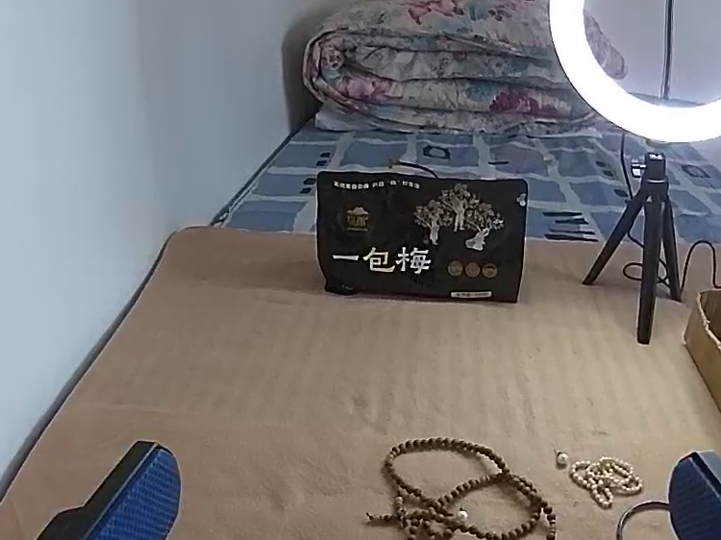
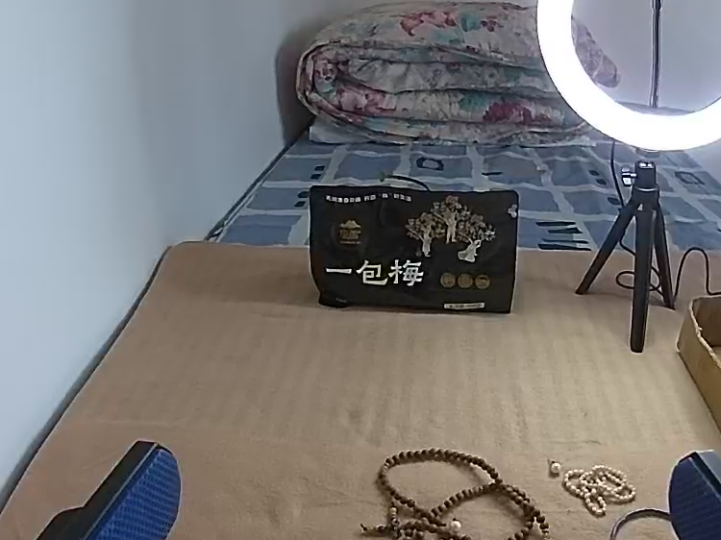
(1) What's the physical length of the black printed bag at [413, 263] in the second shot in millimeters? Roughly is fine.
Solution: 237 mm
